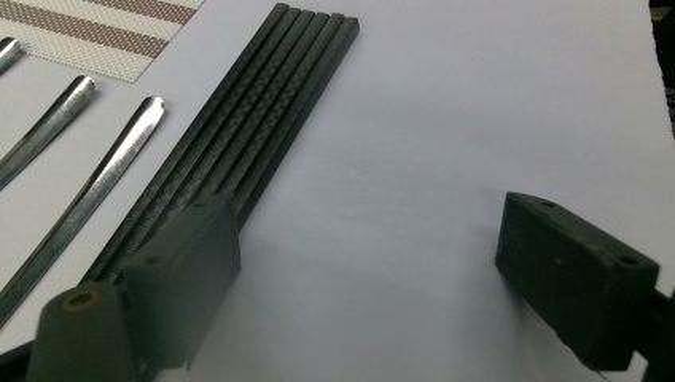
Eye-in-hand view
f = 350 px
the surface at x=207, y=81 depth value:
0.137 meters
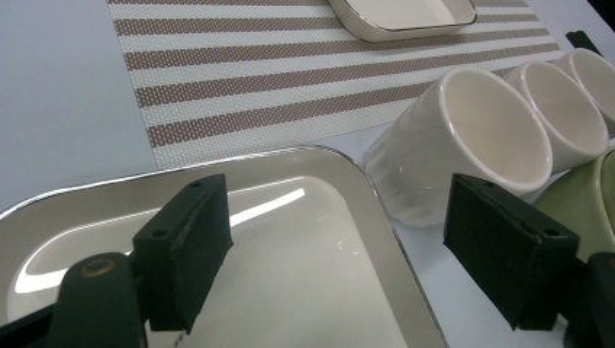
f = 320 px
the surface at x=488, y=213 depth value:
0.080 meters
